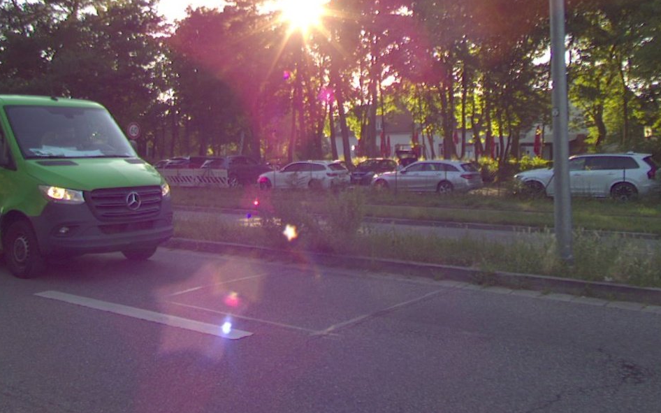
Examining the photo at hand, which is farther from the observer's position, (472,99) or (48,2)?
(472,99)

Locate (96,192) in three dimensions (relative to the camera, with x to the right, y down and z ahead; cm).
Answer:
(-302, -17, 876)

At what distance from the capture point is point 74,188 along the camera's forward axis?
8.59 meters

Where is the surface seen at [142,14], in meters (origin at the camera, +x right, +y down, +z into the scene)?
(-9.55, -9.48, 34.09)

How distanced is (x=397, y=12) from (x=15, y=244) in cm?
3542

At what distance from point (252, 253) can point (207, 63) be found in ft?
132

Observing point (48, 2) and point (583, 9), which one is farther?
point (583, 9)

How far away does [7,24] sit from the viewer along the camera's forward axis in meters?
30.8

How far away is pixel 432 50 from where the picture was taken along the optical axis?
40232 millimetres

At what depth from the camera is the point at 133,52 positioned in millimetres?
33275

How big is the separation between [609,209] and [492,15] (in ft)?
66.2

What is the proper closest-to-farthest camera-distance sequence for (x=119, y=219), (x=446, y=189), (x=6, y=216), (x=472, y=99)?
(x=6, y=216), (x=119, y=219), (x=446, y=189), (x=472, y=99)

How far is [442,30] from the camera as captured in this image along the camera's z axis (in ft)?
135

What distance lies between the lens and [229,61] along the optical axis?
156 ft

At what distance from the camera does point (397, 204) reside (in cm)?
2436

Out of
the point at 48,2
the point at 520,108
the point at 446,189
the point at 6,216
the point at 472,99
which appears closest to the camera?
the point at 6,216

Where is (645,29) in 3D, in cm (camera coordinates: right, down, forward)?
(1605, -892, 3693)

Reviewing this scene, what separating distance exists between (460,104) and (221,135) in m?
17.9

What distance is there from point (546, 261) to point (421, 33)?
32049mm

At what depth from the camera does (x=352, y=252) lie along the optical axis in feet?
29.8

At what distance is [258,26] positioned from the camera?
151 feet

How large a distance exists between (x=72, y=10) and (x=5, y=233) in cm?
2732

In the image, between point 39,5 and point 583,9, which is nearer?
point 39,5
